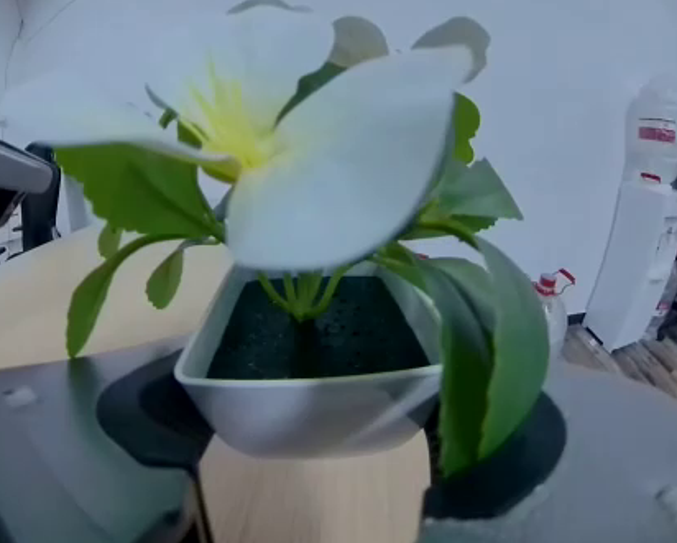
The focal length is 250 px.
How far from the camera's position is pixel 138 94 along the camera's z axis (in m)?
0.755

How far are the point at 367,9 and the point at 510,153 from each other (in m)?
0.794

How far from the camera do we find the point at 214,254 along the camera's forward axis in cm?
46.1

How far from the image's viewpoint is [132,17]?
22.08 inches

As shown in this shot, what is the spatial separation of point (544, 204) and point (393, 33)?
94.6cm

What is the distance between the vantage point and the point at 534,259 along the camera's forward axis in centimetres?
102.3

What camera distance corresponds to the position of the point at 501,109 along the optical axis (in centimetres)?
74.0

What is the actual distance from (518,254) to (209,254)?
1210 mm

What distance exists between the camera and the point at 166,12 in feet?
1.881

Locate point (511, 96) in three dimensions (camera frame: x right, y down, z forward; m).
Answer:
(0.698, -0.635, 0.710)

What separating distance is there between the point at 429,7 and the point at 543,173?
811 millimetres

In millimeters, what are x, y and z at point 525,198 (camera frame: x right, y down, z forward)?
(796, -271, 895)

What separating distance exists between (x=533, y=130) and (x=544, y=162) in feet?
0.468

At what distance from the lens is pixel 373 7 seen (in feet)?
1.941

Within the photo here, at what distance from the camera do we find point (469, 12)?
566 millimetres

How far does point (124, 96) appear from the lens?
75.9 centimetres

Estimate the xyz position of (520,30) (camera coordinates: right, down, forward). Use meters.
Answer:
(0.755, -0.884, 0.571)
